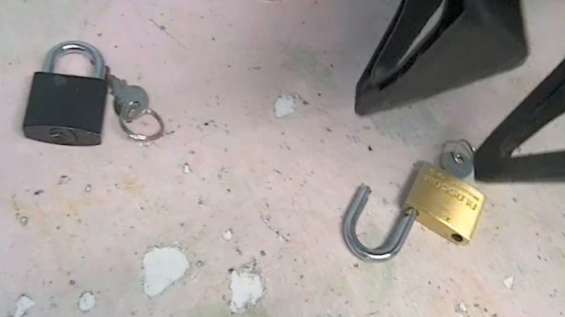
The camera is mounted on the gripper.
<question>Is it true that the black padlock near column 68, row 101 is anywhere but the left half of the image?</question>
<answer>no</answer>
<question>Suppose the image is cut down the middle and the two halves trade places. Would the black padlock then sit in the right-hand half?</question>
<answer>yes</answer>
